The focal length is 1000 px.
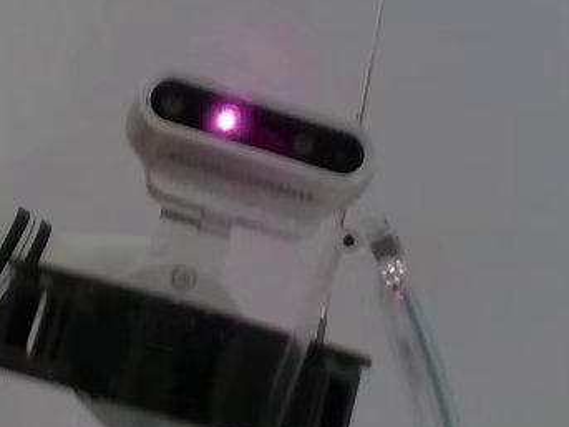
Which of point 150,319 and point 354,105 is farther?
point 354,105

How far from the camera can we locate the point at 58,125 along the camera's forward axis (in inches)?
29.77

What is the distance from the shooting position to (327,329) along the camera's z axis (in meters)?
0.790

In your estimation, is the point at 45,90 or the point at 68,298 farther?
the point at 45,90

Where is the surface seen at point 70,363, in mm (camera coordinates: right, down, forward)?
(-84, 58, 394)

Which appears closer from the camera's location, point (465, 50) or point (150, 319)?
point (150, 319)

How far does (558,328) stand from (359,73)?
0.817ft

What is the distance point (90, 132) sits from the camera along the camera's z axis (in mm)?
758

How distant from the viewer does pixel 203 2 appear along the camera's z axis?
748mm

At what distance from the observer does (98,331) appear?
39.2cm

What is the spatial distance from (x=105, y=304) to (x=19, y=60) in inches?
16.05

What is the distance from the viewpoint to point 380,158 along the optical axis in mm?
773

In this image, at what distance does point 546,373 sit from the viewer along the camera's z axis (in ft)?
2.624

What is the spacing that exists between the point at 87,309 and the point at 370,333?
43.0 centimetres

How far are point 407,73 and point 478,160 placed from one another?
0.086 meters

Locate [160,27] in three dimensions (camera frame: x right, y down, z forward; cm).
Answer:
(-9.4, -14.0, 74.9)

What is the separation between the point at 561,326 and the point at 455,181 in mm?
139

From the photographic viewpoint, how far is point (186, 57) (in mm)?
753

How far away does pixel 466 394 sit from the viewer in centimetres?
80.1

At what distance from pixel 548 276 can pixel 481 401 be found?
11.0 centimetres

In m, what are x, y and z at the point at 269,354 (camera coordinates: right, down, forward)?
(-0.006, 0.054, 0.392)
